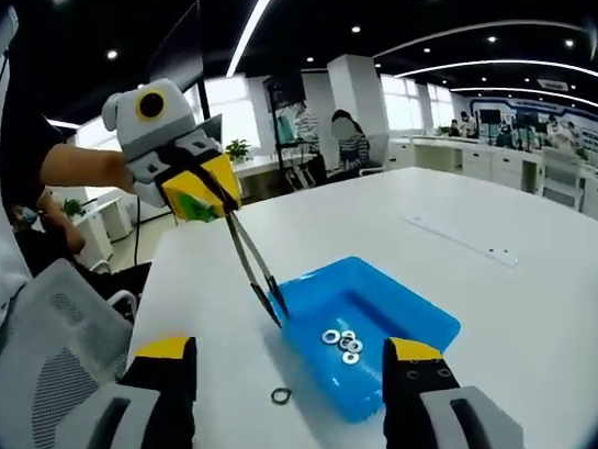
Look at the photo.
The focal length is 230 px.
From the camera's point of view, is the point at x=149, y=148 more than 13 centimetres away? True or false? True
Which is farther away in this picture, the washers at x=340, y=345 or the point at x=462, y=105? The point at x=462, y=105
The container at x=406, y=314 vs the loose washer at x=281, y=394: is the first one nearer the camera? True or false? False
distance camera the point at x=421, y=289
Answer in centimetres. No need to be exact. 27 centimetres
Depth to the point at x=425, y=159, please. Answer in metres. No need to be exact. 2.81 metres
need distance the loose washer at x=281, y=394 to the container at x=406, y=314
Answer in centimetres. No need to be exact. 15 centimetres
